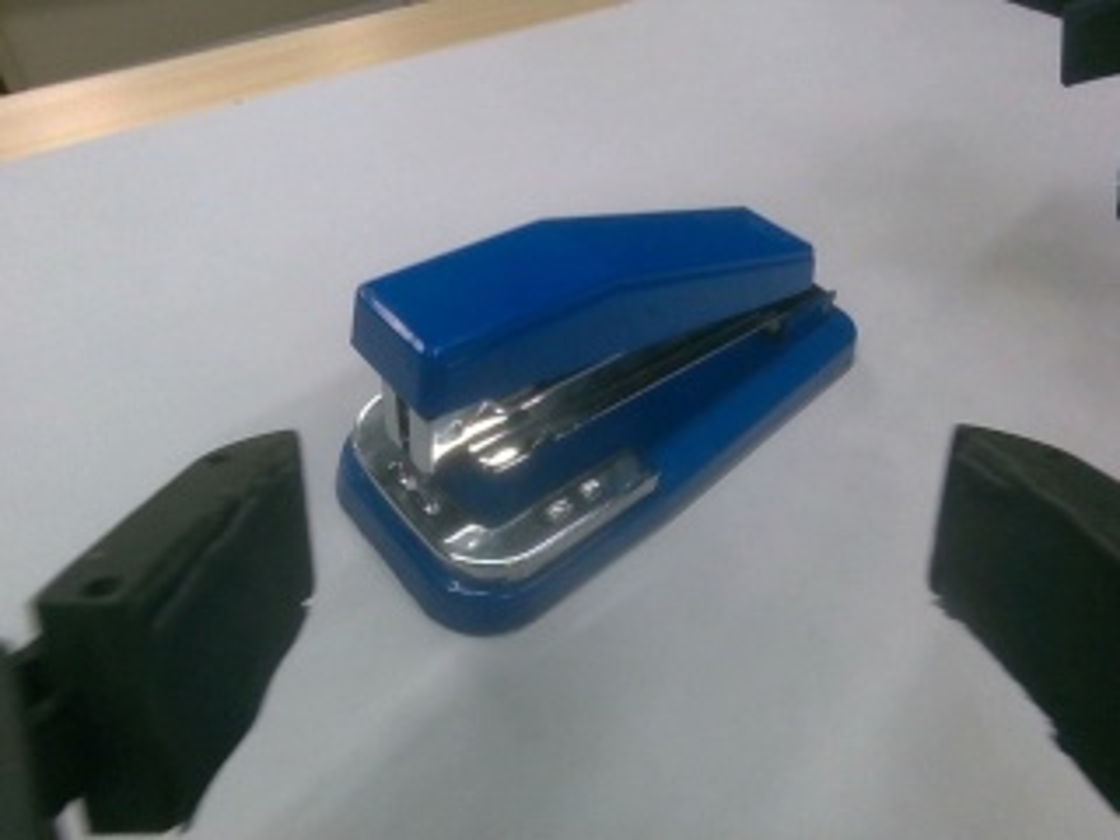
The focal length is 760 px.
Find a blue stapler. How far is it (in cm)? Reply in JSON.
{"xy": [600, 348], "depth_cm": 14.0}
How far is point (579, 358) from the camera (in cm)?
13.7
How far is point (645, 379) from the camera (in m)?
0.161
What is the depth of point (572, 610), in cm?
15.0
